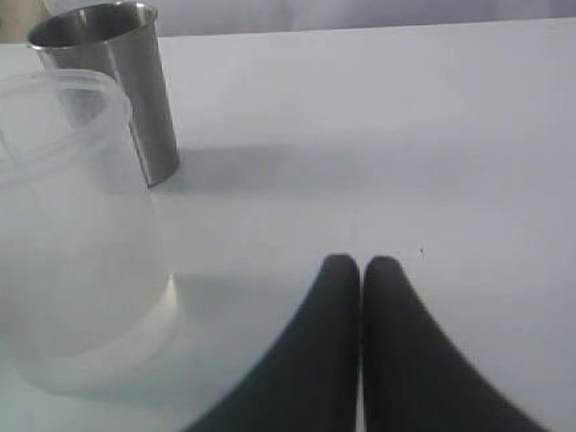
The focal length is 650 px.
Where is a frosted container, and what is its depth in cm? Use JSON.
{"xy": [39, 198], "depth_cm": 24.7}
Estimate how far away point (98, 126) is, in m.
0.259
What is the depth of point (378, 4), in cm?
74.7
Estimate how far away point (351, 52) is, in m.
0.684
